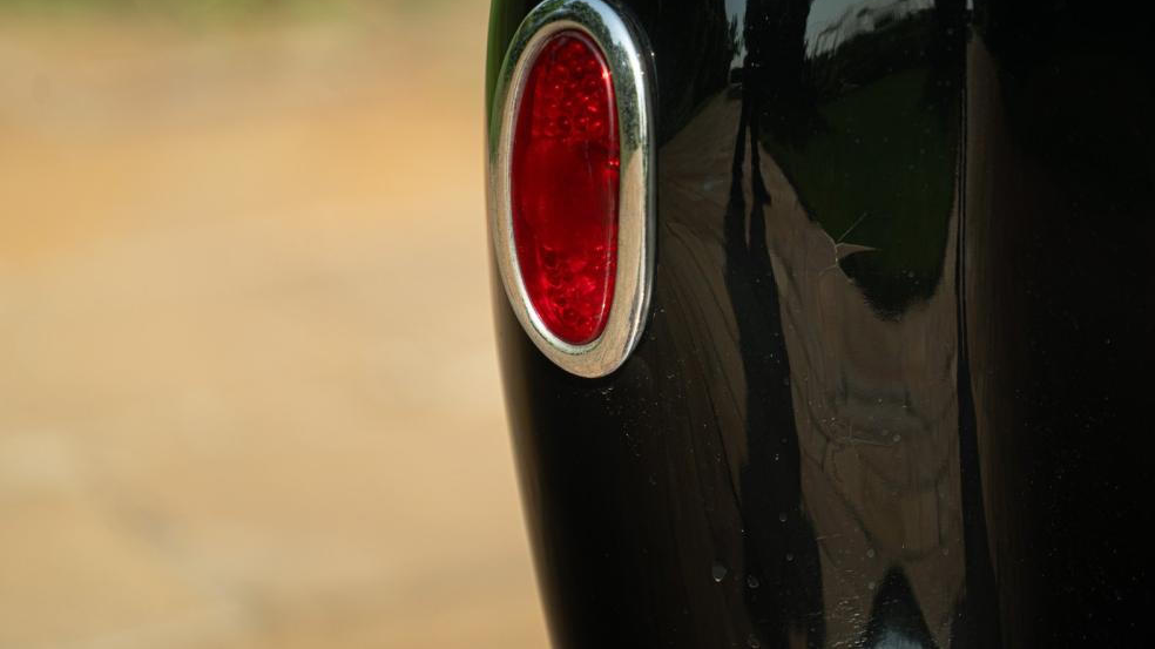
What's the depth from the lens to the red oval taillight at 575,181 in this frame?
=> 93.3 centimetres
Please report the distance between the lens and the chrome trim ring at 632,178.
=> 91.4 centimetres
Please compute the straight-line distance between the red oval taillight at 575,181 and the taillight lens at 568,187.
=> 0.4 centimetres
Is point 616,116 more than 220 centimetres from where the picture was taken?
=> nope
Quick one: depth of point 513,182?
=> 95.5 centimetres
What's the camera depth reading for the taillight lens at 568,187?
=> 93.5 centimetres
